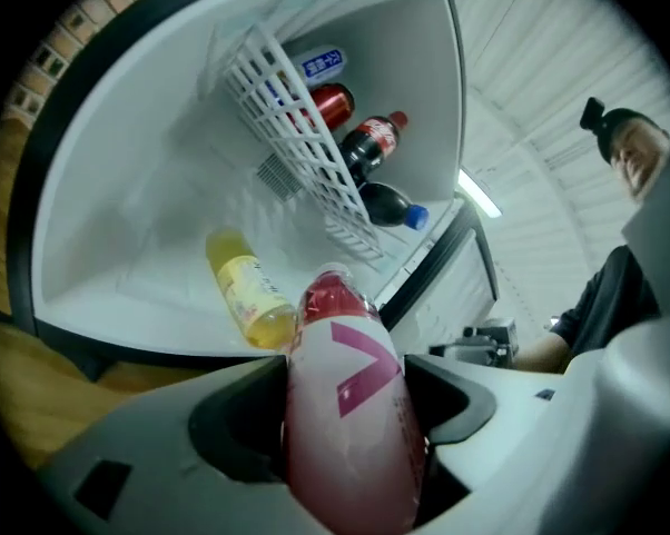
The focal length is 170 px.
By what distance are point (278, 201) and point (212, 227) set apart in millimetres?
129

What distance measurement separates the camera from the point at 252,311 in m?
0.171

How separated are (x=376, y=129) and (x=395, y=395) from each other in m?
0.269

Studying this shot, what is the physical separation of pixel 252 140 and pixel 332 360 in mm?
305

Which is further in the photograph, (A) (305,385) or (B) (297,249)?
(B) (297,249)

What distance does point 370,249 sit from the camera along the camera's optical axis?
352 mm

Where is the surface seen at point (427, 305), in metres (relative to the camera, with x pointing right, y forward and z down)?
(0.200, 0.328, 0.082)

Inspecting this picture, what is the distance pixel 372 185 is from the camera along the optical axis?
0.713 feet

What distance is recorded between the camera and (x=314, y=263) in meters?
0.404

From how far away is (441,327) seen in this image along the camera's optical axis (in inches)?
15.00

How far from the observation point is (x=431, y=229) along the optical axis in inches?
12.73

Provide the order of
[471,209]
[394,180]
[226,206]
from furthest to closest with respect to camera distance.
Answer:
[394,180]
[471,209]
[226,206]

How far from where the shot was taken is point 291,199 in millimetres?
318

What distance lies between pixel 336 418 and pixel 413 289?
27.5cm

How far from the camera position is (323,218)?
402 millimetres

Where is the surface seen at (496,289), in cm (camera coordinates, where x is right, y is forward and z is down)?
(53.8, 42.2, 7.2)

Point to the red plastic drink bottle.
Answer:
[351,432]

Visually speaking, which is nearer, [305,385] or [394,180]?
[305,385]
